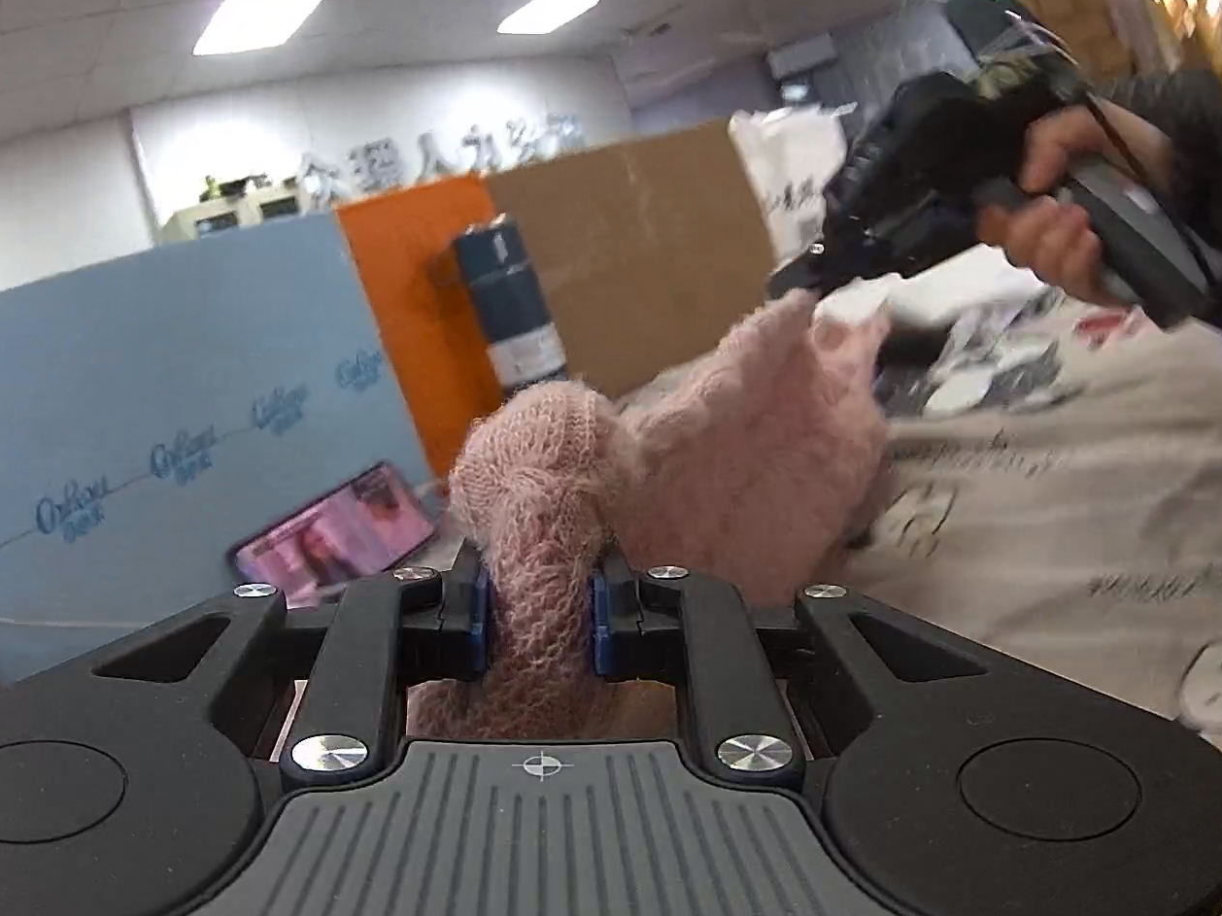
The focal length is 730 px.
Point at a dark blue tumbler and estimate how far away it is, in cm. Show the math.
Pixel: (515, 309)
Edge pixels: (477, 317), (543, 293)
Span in pixels = sqrt((543 - 477)**2 + (317 - 293)**2) = 70 px
Actual span ~ 6.4 cm
Distance from the camera = focal length * actual span / span in pixels = 730 * 6.4 / 70 = 66.7 cm
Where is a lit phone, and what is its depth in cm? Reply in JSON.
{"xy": [340, 537], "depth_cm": 48.3}
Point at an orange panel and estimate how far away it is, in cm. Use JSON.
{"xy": [427, 289], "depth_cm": 67.4}
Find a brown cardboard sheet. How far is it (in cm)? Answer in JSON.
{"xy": [631, 251], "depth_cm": 83.0}
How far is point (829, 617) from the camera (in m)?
0.085
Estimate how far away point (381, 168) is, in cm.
471.0
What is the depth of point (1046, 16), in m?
2.933
